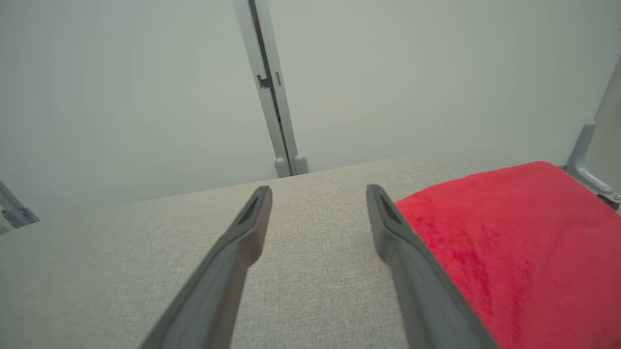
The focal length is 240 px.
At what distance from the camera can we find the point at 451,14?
609 millimetres

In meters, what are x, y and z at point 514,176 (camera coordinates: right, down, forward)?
(0.219, 0.004, 0.247)

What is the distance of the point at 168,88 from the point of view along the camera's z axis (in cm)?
68.6

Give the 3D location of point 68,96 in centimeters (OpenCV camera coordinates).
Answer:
(-70.8, -22.4, 67.3)

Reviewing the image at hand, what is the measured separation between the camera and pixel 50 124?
70.8cm

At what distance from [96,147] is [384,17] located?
37.53 inches

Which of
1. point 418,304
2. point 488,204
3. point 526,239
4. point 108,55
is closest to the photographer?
point 418,304

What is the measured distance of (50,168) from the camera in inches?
30.70

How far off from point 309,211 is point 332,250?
0.081 m

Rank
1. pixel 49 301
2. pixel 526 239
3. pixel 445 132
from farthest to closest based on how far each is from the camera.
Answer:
pixel 445 132
pixel 49 301
pixel 526 239

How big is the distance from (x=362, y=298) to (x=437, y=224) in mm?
100

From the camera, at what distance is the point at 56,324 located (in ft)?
0.797

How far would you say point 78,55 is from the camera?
2.051 ft

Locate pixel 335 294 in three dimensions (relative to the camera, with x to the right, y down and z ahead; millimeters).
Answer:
(27, 119, 230)

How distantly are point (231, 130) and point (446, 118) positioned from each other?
686 mm

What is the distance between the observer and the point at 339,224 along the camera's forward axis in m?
0.310

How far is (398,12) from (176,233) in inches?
27.99

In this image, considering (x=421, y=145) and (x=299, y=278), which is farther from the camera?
(x=421, y=145)

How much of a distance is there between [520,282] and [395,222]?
16.1 centimetres

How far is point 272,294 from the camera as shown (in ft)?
0.783

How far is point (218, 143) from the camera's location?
777 millimetres

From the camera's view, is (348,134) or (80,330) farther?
(348,134)
